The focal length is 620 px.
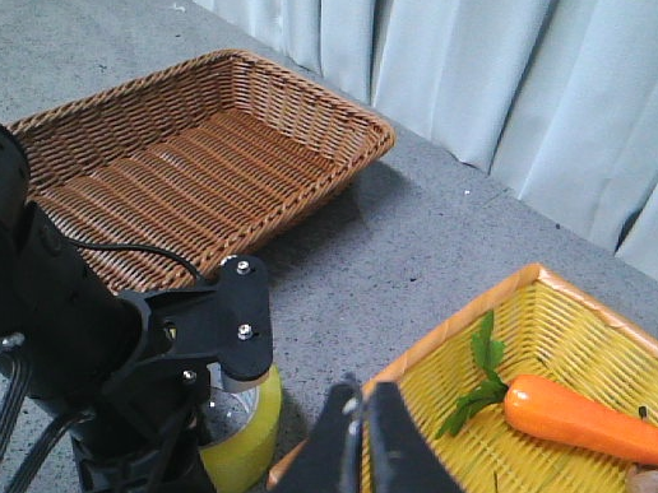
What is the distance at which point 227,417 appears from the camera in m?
0.400

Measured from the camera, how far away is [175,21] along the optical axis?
2.893ft

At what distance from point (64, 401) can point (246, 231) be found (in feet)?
0.771

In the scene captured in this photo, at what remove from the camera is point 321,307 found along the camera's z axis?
1.727 ft

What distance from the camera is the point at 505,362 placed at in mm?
479

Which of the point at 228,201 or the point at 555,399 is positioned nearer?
the point at 555,399

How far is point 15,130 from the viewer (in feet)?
1.807

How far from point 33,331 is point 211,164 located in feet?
1.332

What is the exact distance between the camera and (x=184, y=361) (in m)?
0.272

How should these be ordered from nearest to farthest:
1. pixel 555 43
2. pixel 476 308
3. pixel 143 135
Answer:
pixel 476 308
pixel 555 43
pixel 143 135

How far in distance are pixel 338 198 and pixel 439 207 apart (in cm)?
10.6

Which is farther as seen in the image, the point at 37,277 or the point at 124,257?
the point at 124,257

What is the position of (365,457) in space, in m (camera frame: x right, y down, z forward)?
(0.016, 0.091, 0.268)

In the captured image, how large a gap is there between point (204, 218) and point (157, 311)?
0.942 feet

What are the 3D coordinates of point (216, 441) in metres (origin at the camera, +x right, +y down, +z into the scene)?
(-0.068, 0.117, 0.380)

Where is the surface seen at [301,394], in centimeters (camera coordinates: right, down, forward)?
(-2.0, 10.9, 46.1)

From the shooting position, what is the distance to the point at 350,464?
0.083 m

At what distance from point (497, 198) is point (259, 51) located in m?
0.388

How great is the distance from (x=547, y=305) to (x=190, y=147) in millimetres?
385

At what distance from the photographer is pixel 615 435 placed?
411 mm

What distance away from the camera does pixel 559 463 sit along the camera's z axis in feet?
1.412

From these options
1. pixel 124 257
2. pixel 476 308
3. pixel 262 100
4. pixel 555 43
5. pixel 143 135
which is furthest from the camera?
pixel 262 100

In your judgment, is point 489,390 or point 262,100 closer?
point 489,390
